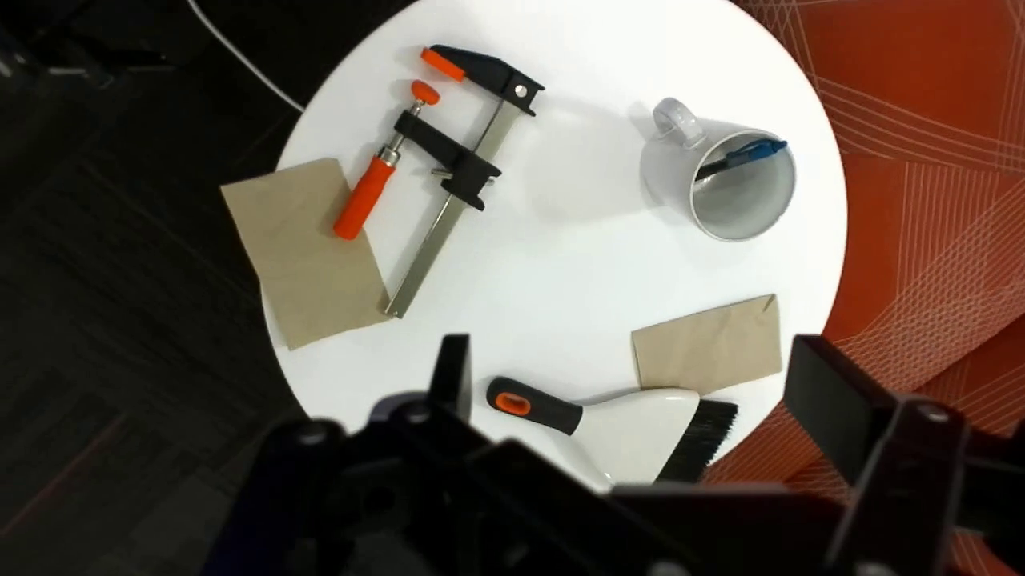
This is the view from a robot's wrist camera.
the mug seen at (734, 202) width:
9 centimetres
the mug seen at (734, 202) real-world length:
14 centimetres
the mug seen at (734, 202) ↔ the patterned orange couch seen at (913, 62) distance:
59 centimetres
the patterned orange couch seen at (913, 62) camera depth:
87 centimetres
